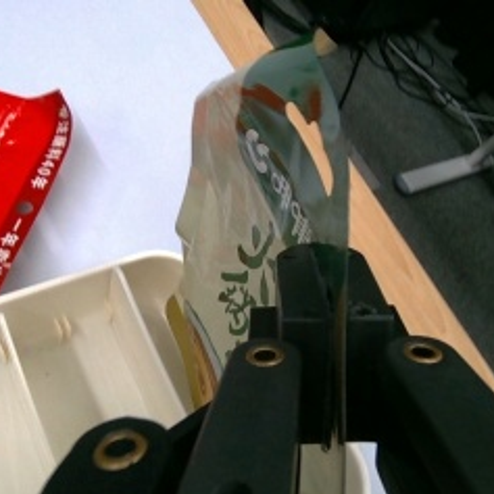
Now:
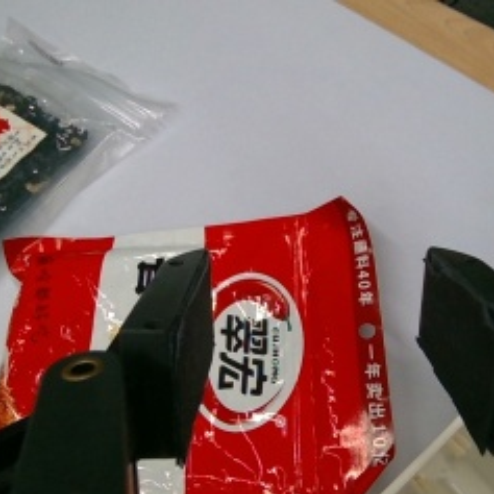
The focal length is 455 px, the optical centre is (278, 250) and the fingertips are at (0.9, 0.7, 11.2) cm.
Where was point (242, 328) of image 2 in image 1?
out of view
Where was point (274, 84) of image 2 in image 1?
out of view
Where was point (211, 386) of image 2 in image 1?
out of view
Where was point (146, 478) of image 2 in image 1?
out of view
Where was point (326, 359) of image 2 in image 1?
out of view
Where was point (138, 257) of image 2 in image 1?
out of view
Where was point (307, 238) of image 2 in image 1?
[16, 119]
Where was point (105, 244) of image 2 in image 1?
out of view
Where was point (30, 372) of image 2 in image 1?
out of view
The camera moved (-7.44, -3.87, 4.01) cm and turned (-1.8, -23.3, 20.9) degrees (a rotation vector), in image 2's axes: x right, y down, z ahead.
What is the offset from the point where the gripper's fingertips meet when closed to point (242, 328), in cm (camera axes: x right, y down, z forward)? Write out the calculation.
Match in image 1: out of view, so can't triangulate
Depth by eye: about 24.9 cm
Right of the camera = (x - centre x) * depth / focal length = (242 - 278) * 24.9 / 455 = -2.0 cm
Down from the camera = (y - centre y) * depth / focal length = (328 - 250) * 24.9 / 455 = 4.3 cm
Offset = (right, down, depth) - fingertips = (-2.0, 4.3, 24.9) - (0.9, 0.7, 11.2) = (-2.9, 3.6, 13.7) cm
Between the fingers? no
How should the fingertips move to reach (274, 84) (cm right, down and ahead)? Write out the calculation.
Match in image 1: out of view, so can't triangulate
Depth by eye: about 34.1 cm
Right of the camera = (x - centre x) * depth / focal length = (274 - 278) * 34.1 / 455 = -0.3 cm
Down from the camera = (y - centre y) * depth / focal length = (84 - 250) * 34.1 / 455 = -12.4 cm
Offset = (right, down, depth) - fingertips = (-0.3, -12.4, 34.1) - (0.9, 0.7, 11.2) = (-1.2, -13.1, 22.9) cm
Between the fingers? no
